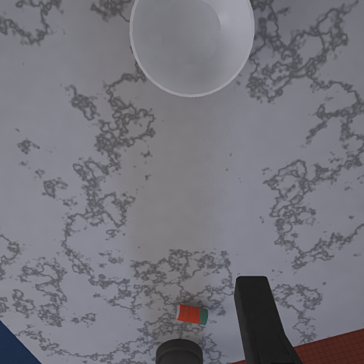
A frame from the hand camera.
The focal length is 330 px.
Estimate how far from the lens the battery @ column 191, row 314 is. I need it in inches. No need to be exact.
about 21 in
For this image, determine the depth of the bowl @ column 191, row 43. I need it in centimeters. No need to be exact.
about 37 cm
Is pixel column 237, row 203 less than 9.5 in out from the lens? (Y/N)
N
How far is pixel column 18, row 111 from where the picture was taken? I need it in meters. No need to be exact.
about 0.41 m
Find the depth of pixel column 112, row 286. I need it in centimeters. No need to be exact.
about 55 cm
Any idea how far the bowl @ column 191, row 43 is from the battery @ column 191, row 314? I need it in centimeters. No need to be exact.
about 42 cm
